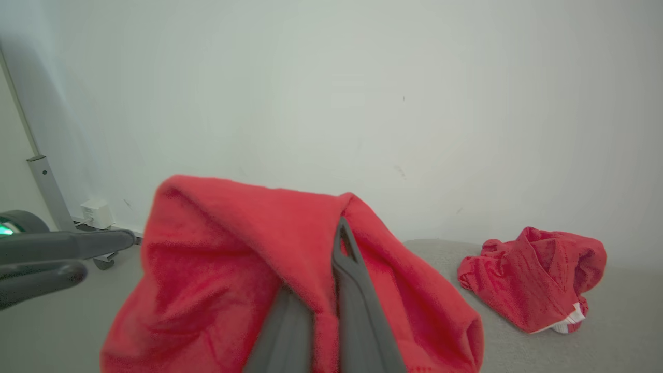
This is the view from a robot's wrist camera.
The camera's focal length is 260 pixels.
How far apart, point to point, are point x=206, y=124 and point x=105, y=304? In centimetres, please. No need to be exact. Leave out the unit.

66

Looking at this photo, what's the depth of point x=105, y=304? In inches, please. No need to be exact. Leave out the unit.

31

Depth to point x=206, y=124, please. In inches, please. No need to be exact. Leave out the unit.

27

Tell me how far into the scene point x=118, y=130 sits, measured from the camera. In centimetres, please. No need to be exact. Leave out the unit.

76

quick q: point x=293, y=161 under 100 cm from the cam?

yes

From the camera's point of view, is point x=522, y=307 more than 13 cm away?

yes

